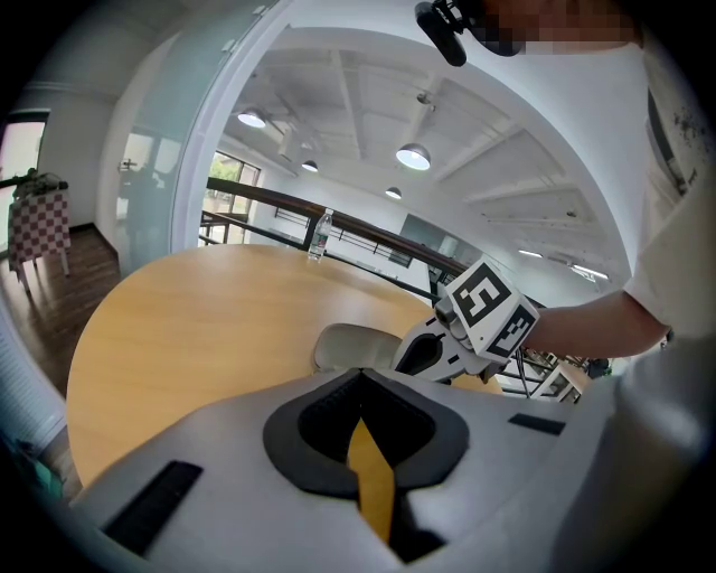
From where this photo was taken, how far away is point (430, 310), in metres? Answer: Point (430, 310) sits about 0.682 metres away.
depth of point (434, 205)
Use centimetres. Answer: Roughly 552.7 centimetres from the viewpoint.
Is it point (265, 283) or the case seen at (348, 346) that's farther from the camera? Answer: Point (265, 283), it's more distant.
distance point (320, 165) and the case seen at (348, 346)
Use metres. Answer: About 7.337 metres, straight-line.
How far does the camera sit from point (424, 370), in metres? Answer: I'd estimate 0.191 metres.
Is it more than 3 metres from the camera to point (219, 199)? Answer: yep
